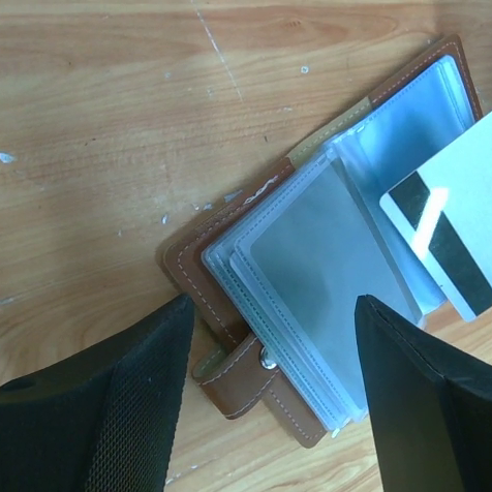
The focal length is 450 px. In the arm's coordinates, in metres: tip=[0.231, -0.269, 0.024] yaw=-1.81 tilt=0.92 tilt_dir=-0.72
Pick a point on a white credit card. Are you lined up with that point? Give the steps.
White credit card: pixel (458, 205)
Spot straight below the gripper: (270, 303)
Gap right in the picture ≈ 0.073 m
Gap up in the picture ≈ 0.034 m
Picture right, in the arm's axes = (cos(yaw), sin(yaw)) = (cos(-1.81), sin(-1.81)) = (-0.237, -0.972)
Picture up, in the arm's axes = (-sin(yaw), cos(yaw)) = (0.972, -0.237)
Move = gap right × picture right + gap up × picture up = 0.073 × (-0.237, -0.972) + 0.034 × (0.972, -0.237) = (0.016, -0.079) m
Goal = tip + move = (0.231, -0.269) + (0.016, -0.079) = (0.247, -0.348) m
Length of the move = √(0.016² + (-0.079)²) = 0.081 m
Lined up (within 0.02 m)? 0.081 ≥ 0.02, so no
